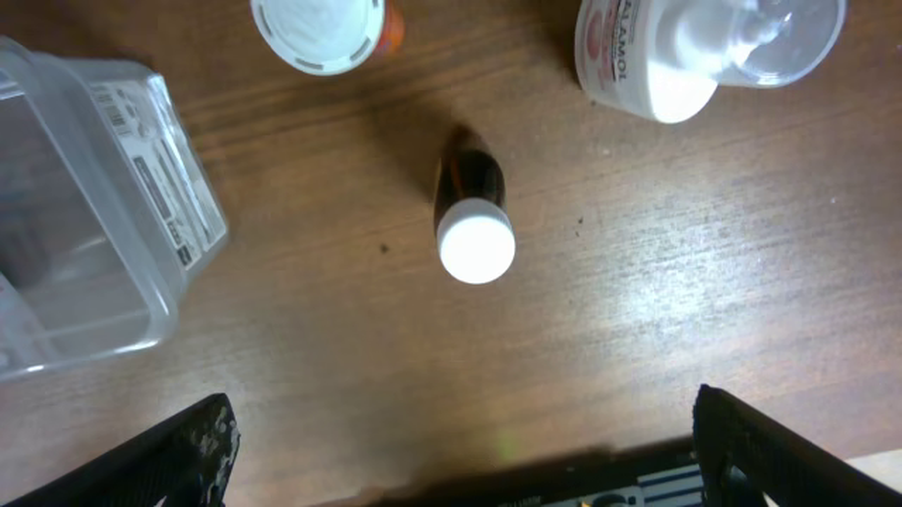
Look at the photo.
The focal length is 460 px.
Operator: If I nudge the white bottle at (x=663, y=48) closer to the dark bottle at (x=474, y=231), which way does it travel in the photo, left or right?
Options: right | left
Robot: left
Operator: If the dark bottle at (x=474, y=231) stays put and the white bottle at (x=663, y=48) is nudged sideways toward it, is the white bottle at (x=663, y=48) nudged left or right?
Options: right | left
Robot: left
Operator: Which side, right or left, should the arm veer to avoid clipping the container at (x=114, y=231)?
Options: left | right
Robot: right
